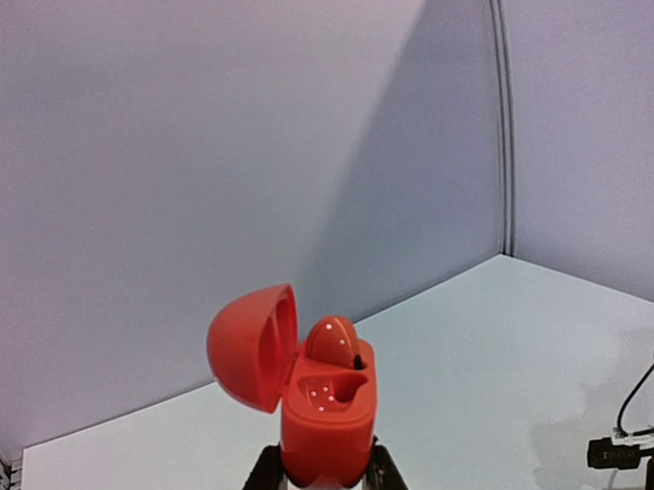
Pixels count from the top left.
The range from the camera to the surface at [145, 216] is 528 mm.
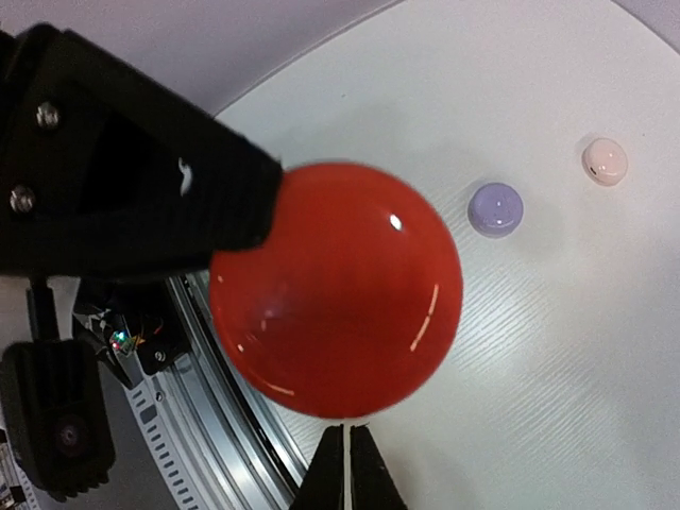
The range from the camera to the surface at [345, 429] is 291 mm.
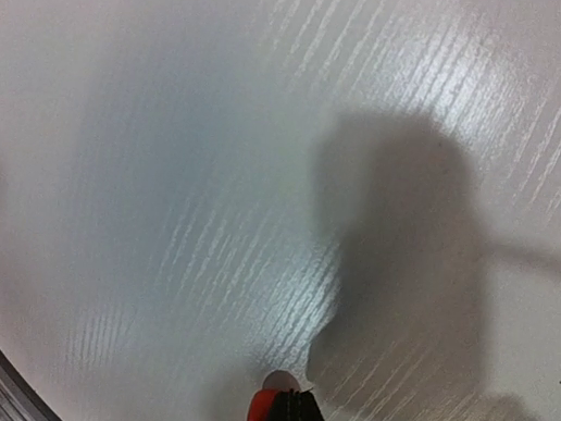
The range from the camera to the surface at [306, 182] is 93 mm.
